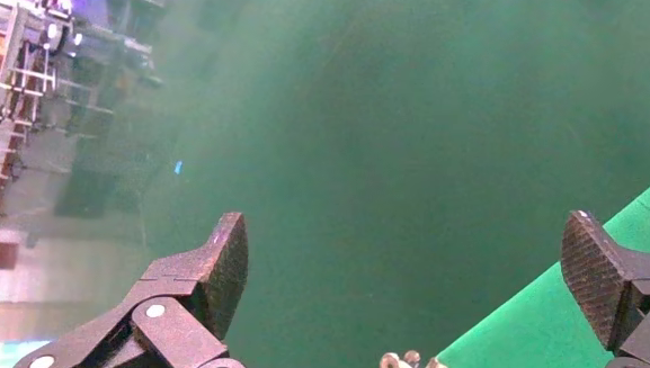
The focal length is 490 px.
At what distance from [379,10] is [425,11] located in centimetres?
8.8

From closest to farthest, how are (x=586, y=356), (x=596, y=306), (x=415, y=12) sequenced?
1. (x=596, y=306)
2. (x=586, y=356)
3. (x=415, y=12)

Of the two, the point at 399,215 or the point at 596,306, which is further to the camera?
the point at 399,215

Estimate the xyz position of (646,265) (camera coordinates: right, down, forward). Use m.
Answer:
(0.079, 0.020, 0.113)

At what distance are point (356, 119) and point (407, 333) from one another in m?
0.288

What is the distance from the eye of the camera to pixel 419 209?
21.89 inches

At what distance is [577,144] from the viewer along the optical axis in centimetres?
41.9

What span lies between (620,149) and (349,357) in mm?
398

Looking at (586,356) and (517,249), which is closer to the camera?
(586,356)

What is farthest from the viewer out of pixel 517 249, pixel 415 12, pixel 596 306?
pixel 415 12

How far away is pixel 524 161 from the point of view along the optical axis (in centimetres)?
46.0

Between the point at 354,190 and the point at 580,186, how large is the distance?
0.304 m

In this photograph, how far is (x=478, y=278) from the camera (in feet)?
1.596

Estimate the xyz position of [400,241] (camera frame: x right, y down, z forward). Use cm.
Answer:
(9.0, 6.8, 57.3)

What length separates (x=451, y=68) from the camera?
0.546m

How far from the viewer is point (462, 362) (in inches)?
16.67

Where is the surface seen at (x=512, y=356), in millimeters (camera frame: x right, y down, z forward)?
(154, 143, 386)

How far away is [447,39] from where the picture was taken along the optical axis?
1.822 feet

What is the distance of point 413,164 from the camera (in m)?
0.572

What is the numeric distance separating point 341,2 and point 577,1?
0.376 m

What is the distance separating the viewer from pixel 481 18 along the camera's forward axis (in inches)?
20.57

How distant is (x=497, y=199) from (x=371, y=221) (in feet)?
0.595
